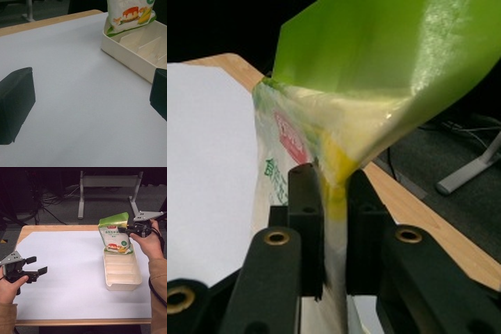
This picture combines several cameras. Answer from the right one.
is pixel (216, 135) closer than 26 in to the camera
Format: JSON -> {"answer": true}
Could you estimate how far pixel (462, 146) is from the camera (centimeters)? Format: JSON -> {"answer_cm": 175.2}
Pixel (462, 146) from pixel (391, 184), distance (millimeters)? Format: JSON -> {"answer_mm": 1453}
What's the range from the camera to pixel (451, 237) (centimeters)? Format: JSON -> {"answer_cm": 40.0}
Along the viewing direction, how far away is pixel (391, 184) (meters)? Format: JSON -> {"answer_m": 0.444}
